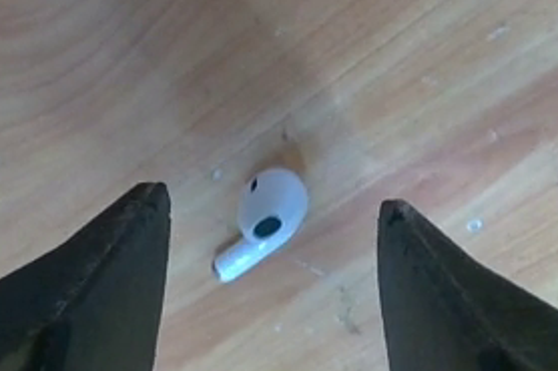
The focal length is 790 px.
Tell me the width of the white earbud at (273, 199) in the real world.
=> 11 millimeters
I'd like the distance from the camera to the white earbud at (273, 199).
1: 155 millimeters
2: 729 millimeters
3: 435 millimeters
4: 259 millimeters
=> 1
